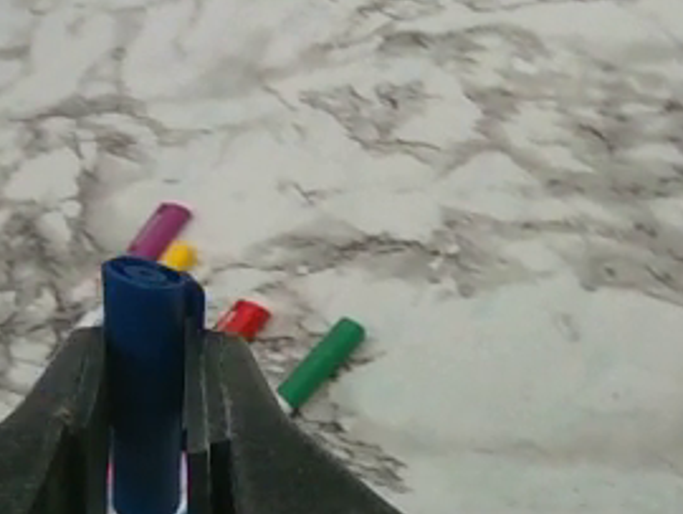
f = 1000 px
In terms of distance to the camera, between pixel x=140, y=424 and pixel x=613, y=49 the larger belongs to pixel x=613, y=49.
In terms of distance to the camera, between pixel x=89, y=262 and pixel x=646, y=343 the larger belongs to pixel x=89, y=262.
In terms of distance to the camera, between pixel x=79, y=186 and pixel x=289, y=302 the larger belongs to pixel x=79, y=186.
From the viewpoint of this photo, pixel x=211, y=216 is nineteen inches away.
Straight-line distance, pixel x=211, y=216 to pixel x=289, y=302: three inches.
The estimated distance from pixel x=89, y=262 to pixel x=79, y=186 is two inches.
